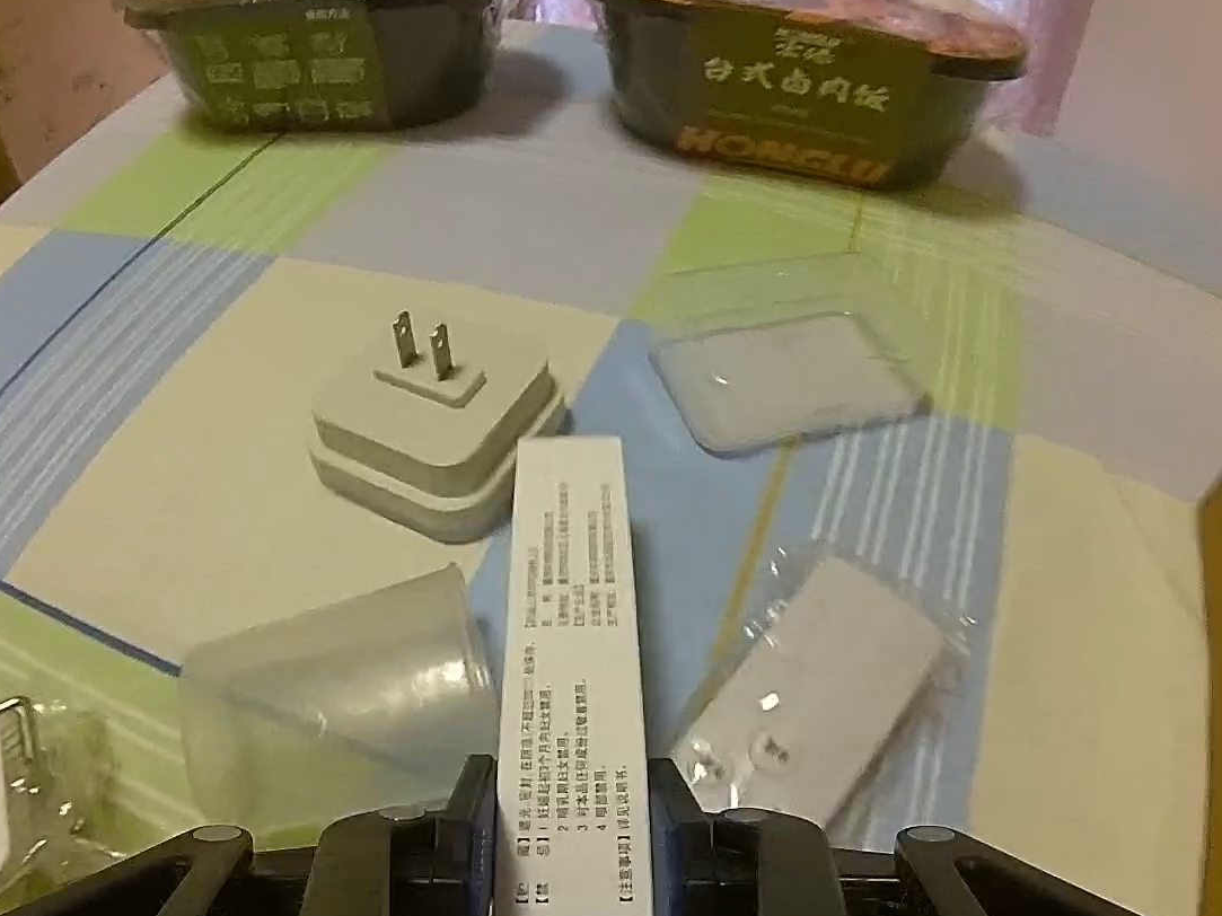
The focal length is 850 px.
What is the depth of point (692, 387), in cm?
27.0
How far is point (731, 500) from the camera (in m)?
0.245
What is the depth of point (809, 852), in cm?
8.7
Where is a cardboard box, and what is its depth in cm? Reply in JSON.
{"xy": [576, 888], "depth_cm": 11.8}
